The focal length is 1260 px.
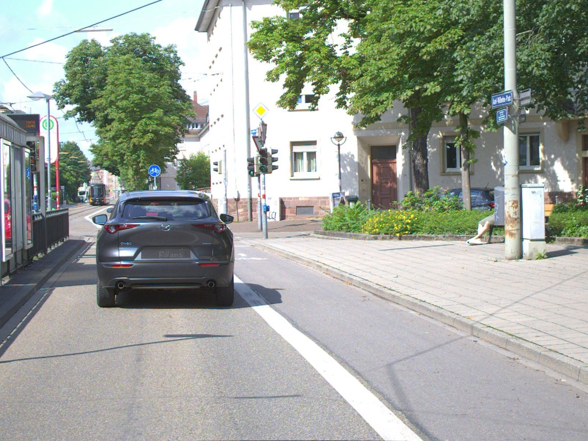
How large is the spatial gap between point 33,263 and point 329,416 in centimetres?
1527

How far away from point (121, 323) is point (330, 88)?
35472 millimetres

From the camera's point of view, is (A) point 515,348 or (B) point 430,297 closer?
(A) point 515,348

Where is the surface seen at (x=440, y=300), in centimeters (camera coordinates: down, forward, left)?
(103, 1627, -189)

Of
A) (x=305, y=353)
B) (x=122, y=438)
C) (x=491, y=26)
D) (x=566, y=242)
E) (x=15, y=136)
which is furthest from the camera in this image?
(x=491, y=26)

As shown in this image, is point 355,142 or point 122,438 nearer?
point 122,438

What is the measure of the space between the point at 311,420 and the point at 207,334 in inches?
198

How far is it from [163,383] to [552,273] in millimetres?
10735

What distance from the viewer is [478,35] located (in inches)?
1267

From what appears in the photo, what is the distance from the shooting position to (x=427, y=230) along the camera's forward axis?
103 ft

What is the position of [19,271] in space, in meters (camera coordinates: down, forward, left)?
(0.81, 20.49, 4.47)

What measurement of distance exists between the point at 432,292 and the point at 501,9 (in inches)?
523

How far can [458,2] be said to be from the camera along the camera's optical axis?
30637 mm

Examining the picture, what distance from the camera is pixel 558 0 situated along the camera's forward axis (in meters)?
25.9

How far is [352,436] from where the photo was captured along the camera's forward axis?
313 inches

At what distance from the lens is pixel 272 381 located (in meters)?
10.2

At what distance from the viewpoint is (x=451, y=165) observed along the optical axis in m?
52.8

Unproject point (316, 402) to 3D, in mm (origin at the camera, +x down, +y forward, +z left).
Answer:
(1320, 9216, -167)

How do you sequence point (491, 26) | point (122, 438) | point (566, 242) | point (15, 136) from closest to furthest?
point (122, 438) < point (15, 136) < point (566, 242) < point (491, 26)

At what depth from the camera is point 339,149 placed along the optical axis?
54630mm

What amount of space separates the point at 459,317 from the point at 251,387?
4.94 meters

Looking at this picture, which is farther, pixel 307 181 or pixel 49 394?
pixel 307 181

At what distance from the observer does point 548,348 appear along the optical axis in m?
11.5
